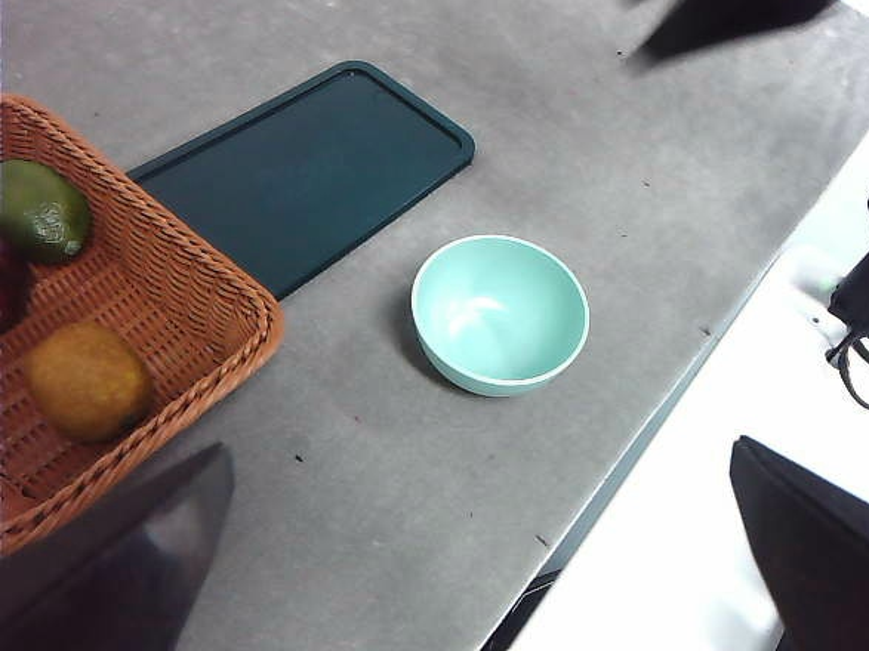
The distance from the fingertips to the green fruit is 0.413 m.
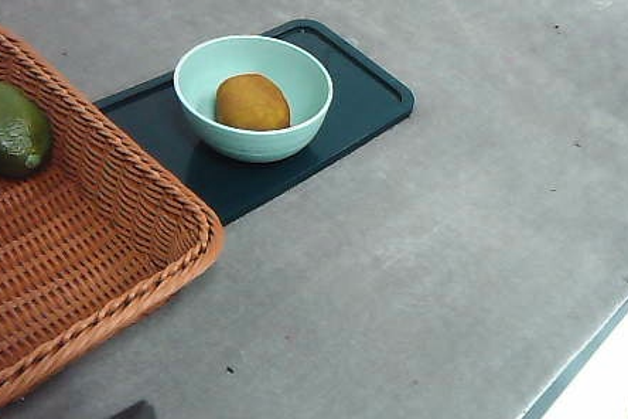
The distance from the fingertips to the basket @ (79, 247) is 0.386 m.
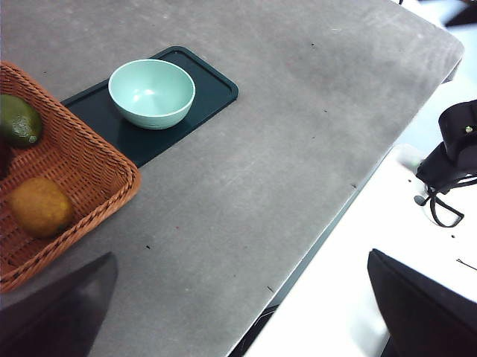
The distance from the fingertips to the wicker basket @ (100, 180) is 0.361 m.
